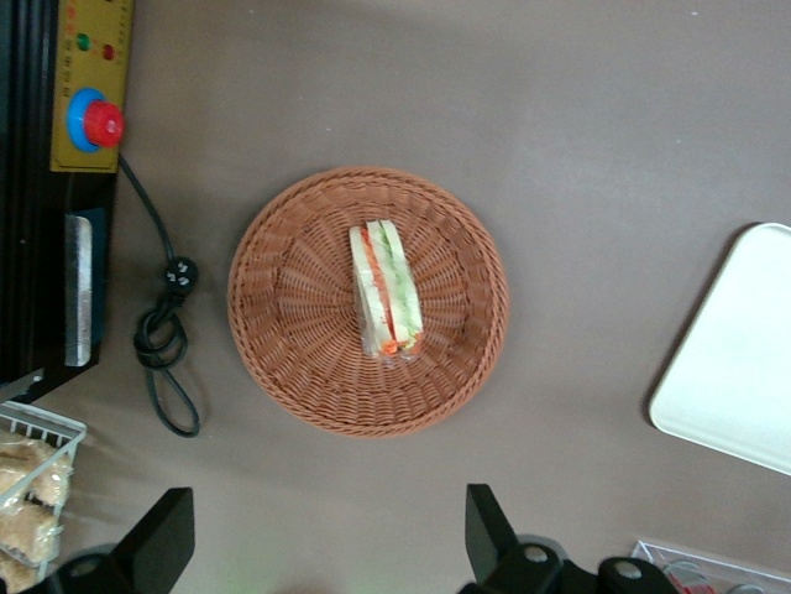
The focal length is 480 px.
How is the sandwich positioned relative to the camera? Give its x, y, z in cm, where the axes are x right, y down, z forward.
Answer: (-1.1, 0.2, 45.5)
